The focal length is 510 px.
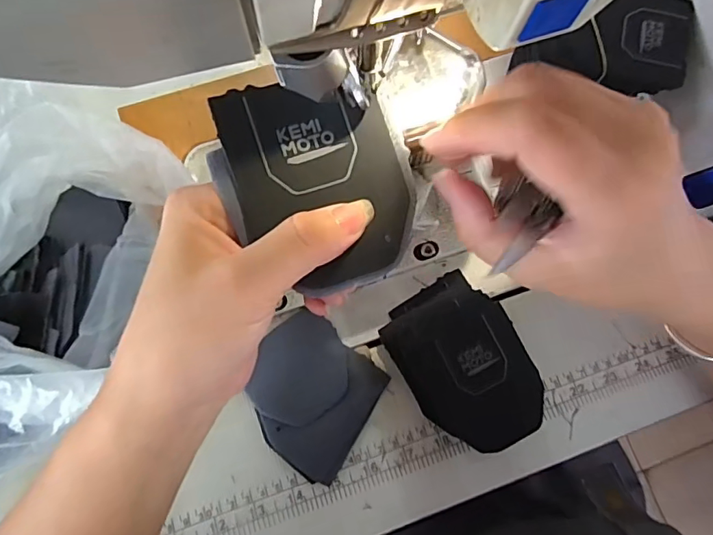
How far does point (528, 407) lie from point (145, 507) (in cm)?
21.2

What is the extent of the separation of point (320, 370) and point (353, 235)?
0.569ft

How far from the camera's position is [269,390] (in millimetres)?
340

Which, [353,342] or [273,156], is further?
[353,342]

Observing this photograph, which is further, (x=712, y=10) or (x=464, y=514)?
(x=464, y=514)

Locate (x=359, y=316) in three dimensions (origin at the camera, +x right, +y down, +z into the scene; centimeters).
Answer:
(0.2, 3.5, 36.2)

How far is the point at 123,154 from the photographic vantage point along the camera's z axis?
332mm

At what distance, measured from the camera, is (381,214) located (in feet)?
0.642

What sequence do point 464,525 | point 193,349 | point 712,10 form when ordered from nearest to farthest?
1. point 193,349
2. point 712,10
3. point 464,525

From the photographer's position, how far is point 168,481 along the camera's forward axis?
0.222m

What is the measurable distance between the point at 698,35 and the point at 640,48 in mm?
43

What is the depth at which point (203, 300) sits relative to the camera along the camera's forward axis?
0.562ft

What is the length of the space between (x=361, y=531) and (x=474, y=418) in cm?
10.5

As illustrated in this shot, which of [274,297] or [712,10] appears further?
[712,10]

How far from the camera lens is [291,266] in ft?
0.575

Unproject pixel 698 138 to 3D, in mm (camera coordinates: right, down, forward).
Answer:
(255, -96, 361)

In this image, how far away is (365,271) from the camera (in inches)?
7.83

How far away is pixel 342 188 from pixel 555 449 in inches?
9.77

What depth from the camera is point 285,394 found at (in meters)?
0.340

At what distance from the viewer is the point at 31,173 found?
1.055 feet

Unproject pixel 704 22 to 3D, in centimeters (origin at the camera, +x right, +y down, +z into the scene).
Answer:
(22.9, -16.1, 31.7)

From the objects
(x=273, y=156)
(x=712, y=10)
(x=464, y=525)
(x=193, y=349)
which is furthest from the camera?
(x=464, y=525)

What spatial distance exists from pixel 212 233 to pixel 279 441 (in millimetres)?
192
